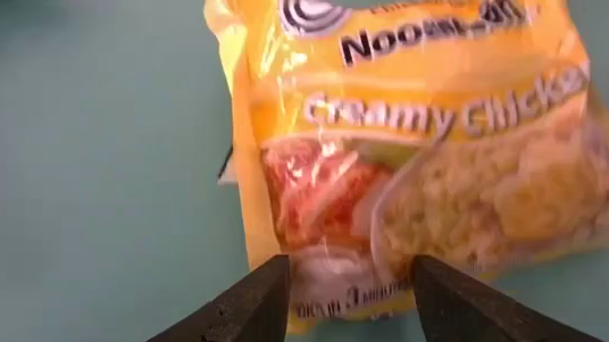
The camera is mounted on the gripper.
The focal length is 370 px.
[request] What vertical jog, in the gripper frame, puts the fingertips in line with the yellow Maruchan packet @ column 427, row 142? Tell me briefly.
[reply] Just 1.5 inches up.
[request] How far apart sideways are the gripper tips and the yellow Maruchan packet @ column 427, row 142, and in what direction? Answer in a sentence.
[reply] It's 0.7 inches right.
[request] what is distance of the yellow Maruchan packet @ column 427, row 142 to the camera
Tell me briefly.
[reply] About 3.7 inches from the camera.
